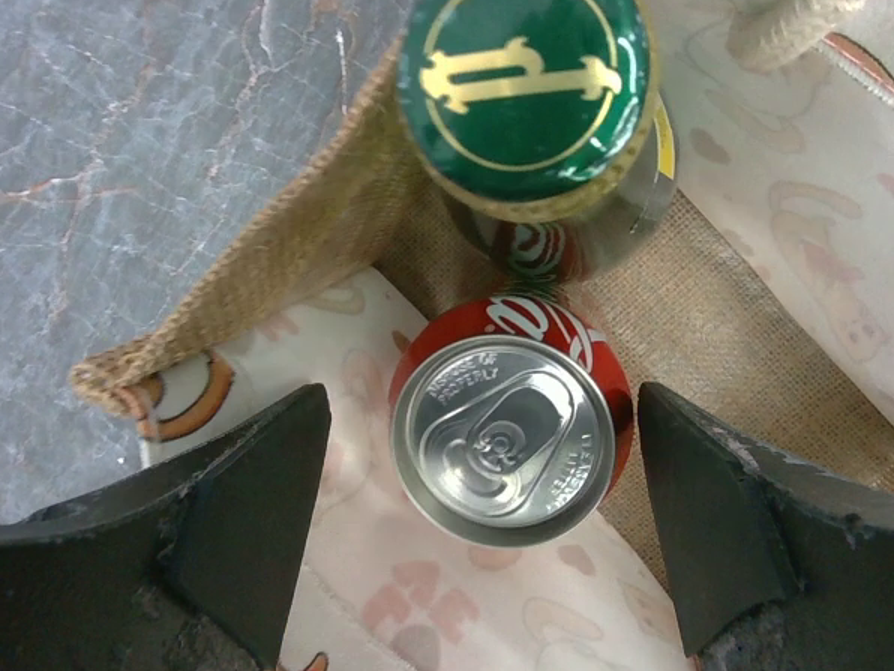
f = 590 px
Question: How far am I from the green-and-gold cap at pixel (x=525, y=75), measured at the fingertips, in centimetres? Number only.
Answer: 10.4

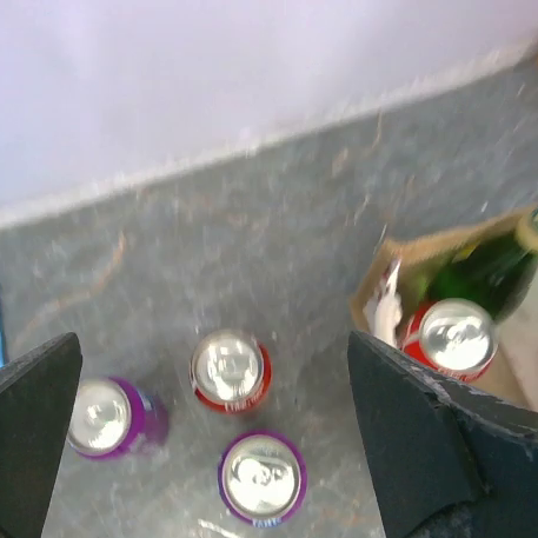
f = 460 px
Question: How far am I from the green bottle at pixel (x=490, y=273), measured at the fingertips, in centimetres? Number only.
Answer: 28.0

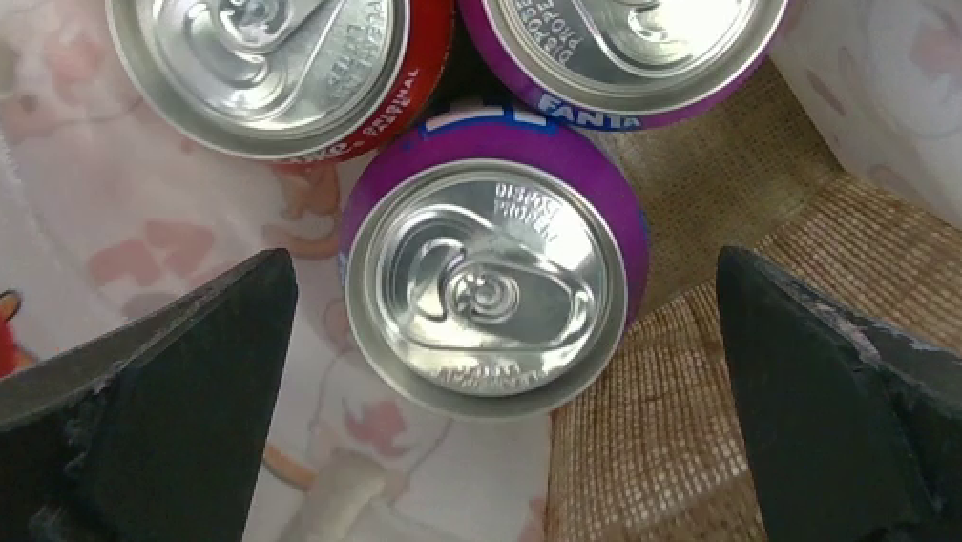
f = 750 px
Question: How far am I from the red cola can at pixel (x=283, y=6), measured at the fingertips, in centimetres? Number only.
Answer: 6.3

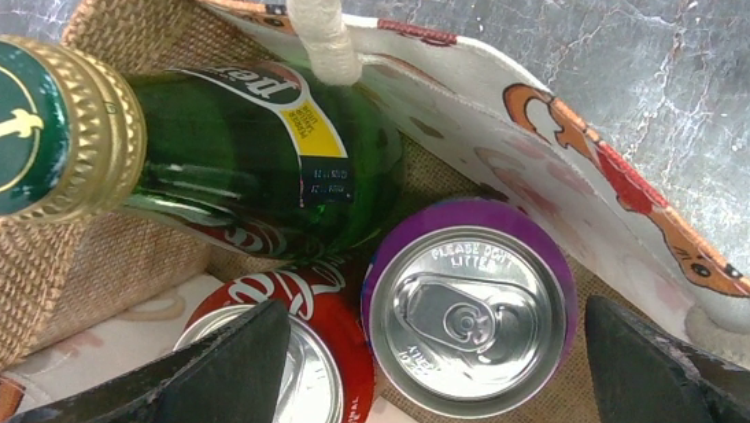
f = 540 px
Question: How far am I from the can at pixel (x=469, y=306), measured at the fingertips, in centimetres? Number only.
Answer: 1.1

